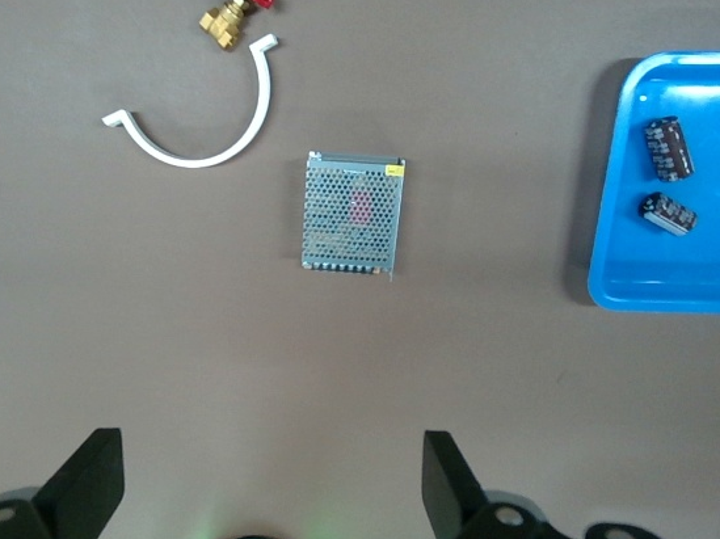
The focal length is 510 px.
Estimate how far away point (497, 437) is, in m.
0.639
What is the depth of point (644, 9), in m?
0.496
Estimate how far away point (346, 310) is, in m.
0.600
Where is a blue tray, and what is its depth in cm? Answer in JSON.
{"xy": [648, 269], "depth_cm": 56.9}
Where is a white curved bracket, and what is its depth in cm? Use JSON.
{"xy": [121, 118], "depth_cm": 52.6}
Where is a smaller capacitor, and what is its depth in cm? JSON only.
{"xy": [657, 207], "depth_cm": 52.1}
